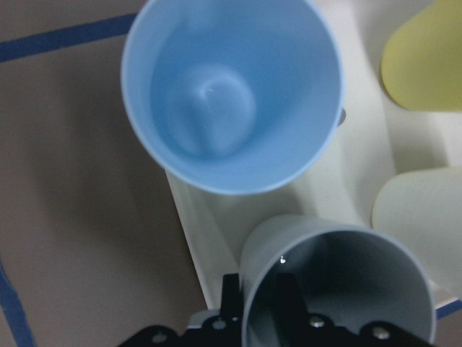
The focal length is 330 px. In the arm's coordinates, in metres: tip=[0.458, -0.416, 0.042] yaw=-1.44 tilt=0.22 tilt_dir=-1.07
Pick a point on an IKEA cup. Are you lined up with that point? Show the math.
IKEA cup: at (233, 82)
Going straight down, the gripper lands at: (259, 295)
Gap right in the image ≈ -0.004 m
Gap up in the image ≈ 0.107 m
Image right, in the arm's axes = (cos(yaw), sin(yaw)) = (cos(-1.44), sin(-1.44)) = (0.130, -0.991)
Image up, in the arm's axes = (-sin(yaw), cos(yaw)) = (0.991, 0.130)
Move = gap right * image right + gap up * image up = -0.004 * (0.130, -0.991) + 0.107 * (0.991, 0.130) = (0.106, 0.018) m
Goal = tip + move = (0.458, -0.416) + (0.106, 0.018) = (0.564, -0.398) m
Length of the move = sqrt(0.106^2 + 0.018^2) = 0.108 m
Lined up (within 0.02 m)? 0.108 >= 0.02, so no
